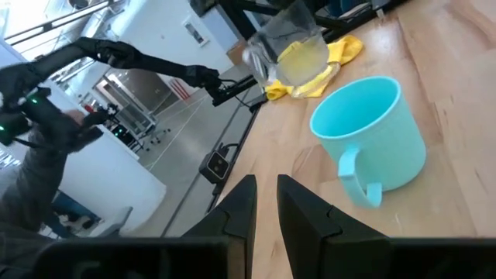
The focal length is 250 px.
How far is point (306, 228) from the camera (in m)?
0.072
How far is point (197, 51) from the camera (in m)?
5.126
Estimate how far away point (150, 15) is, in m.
4.744
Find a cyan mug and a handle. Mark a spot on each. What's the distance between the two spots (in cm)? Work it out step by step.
Cyan mug: at (384, 167), depth ≈ 22.5 cm
Handle: at (367, 201), depth ≈ 21.8 cm
Offset across the image ≈ 3.5 cm
Depth offset = 22.5 − 21.8 = 0.7 cm
Straight-line distance = √(offset across the image² + depth offset²) = √(3.5² + 0.7²) = 3.6 cm
